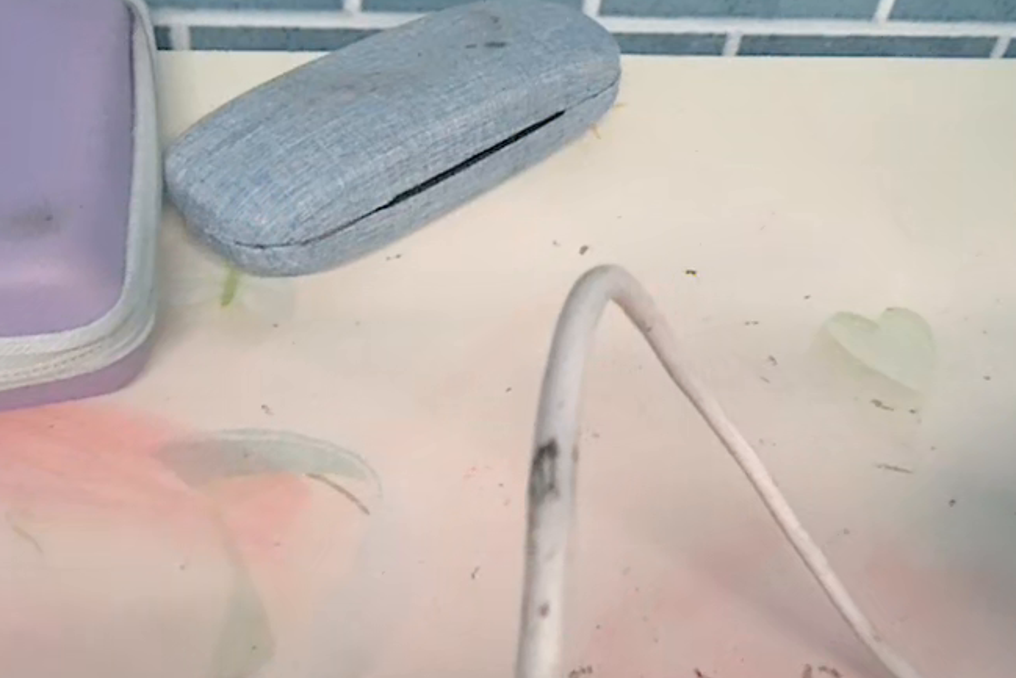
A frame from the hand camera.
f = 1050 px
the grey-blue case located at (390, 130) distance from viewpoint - 0.301 meters.
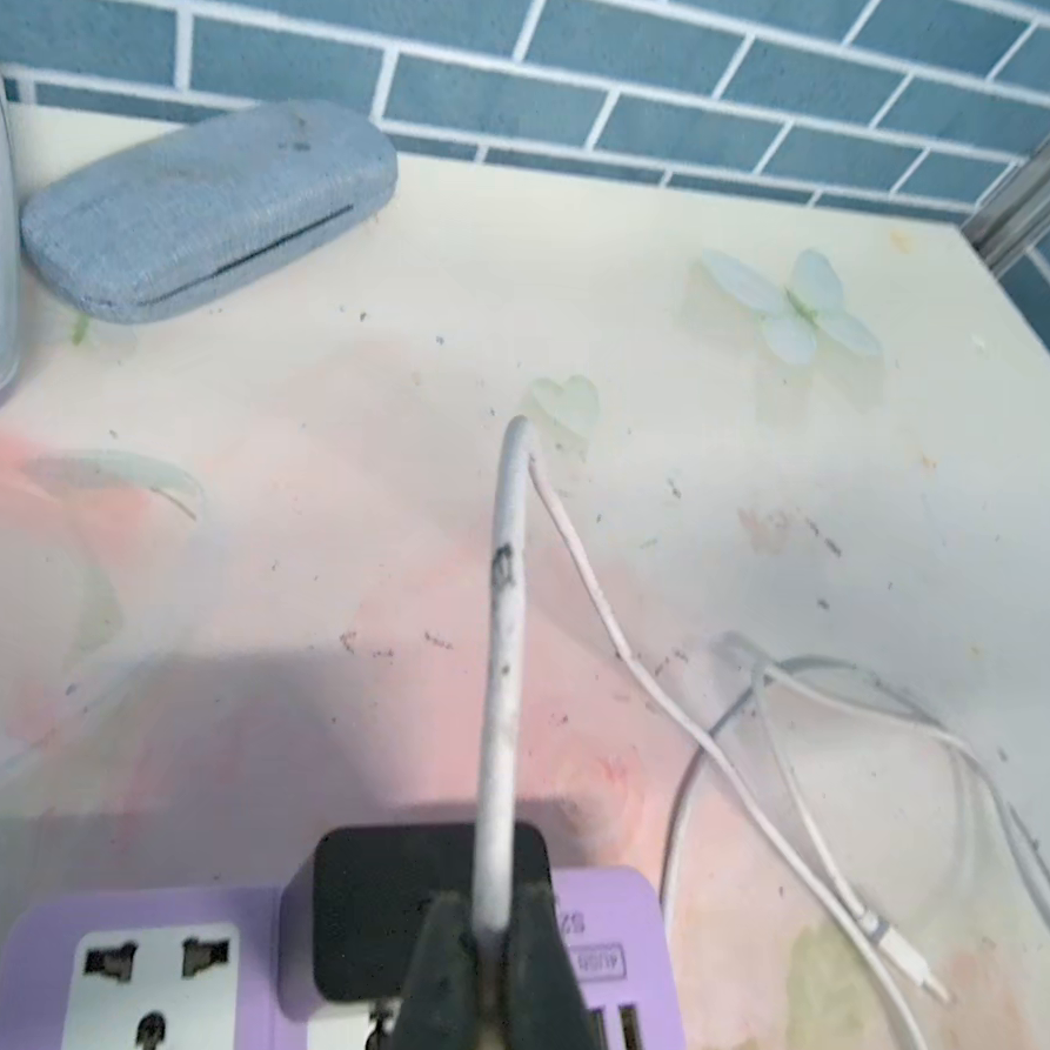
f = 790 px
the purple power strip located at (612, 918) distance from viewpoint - 0.204 meters.
